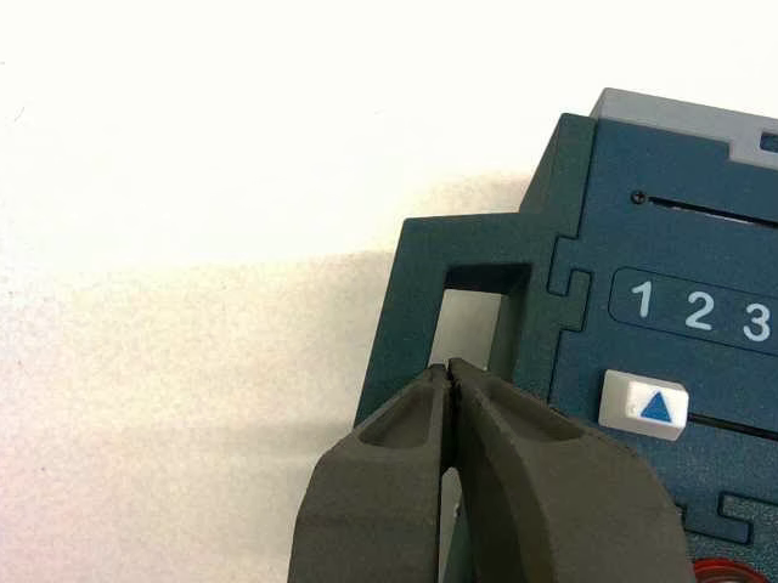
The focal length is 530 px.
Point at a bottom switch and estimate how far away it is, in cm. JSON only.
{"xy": [643, 406], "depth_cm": 11.8}
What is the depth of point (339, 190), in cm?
23.1
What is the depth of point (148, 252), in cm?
22.8
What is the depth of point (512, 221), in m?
0.141
